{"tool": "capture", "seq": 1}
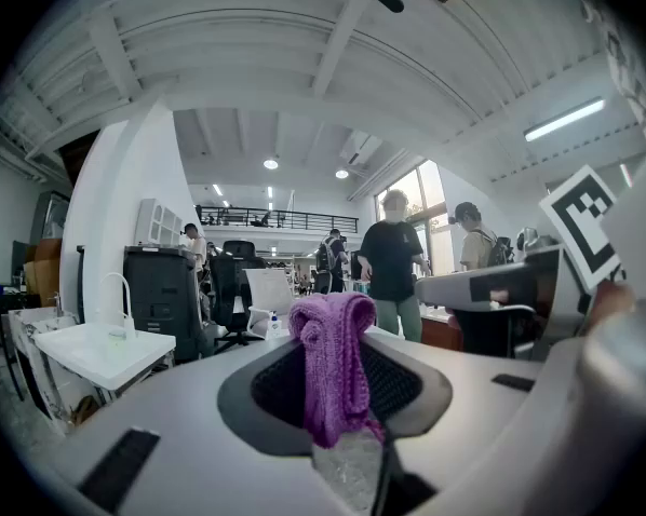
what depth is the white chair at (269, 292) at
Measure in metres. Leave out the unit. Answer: 1.42
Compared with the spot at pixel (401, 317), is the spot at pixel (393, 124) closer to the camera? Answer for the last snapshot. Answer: no
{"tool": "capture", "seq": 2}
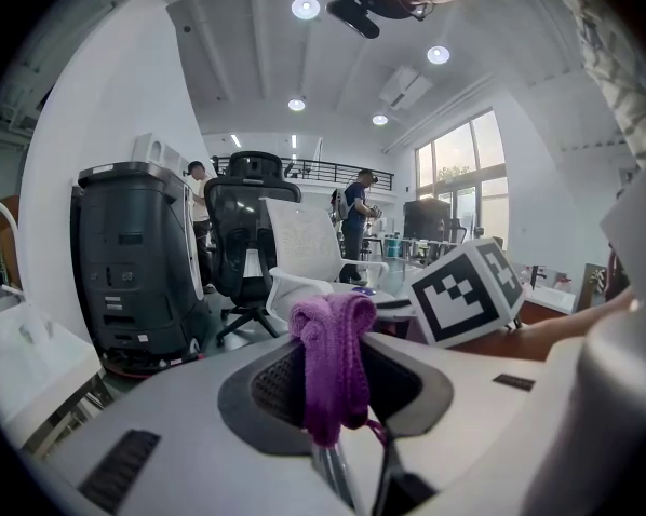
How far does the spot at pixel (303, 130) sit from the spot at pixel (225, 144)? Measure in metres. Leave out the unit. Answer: 2.98
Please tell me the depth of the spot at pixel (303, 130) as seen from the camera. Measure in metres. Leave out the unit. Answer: 4.90
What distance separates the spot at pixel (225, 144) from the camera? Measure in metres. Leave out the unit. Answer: 4.87
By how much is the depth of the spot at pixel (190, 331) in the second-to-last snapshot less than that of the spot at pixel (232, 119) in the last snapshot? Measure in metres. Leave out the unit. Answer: 3.07
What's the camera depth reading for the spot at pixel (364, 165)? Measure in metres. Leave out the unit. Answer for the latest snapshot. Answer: 5.81
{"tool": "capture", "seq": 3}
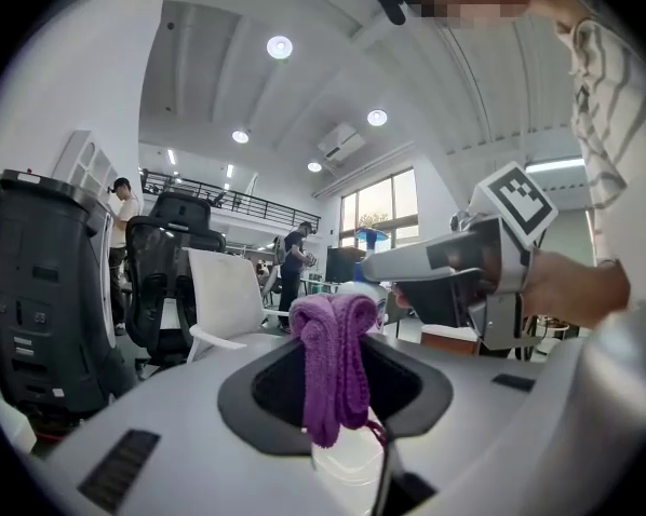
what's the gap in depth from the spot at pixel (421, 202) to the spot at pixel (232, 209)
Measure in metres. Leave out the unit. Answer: 1.46
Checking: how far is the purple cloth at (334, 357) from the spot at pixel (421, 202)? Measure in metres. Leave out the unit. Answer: 4.73
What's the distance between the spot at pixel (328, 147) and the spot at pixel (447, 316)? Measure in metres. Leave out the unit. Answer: 5.82
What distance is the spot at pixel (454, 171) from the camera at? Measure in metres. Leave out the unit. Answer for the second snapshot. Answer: 3.58
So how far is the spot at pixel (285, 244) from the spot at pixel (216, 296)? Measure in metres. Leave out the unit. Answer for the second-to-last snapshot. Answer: 1.48
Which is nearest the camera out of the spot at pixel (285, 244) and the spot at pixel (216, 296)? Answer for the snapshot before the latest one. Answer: spot at pixel (285, 244)
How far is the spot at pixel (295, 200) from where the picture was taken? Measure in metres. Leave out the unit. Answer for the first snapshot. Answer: 6.68
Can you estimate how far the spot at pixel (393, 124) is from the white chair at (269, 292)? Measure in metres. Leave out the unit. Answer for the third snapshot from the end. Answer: 2.19
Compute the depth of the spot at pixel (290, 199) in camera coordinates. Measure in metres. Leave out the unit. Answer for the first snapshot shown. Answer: 6.91
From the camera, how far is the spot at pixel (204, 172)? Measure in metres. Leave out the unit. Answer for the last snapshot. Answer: 4.69
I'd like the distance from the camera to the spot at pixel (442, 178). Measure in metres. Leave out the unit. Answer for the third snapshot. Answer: 1.94
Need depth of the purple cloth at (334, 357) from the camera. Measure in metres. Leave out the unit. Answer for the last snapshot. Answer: 0.08
